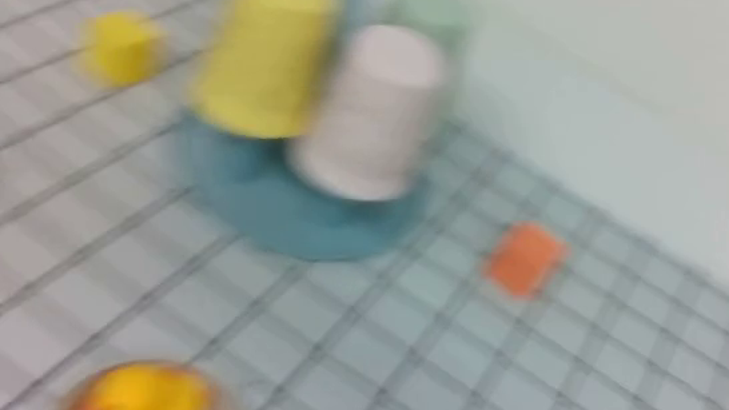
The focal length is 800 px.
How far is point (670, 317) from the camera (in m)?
0.595
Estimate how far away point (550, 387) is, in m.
0.508
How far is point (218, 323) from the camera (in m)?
0.449
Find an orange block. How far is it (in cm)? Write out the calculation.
Location: (529, 253)
Opposite edges: (503, 286), (545, 231)
Size in pixels = √((545 − 503)² + (286 − 231)²) = 69 px
Physical size ≈ 4.8 cm
Depth = focal length × physical size ÷ size in pixels = 800 × 4.8 ÷ 69 = 55.7 cm
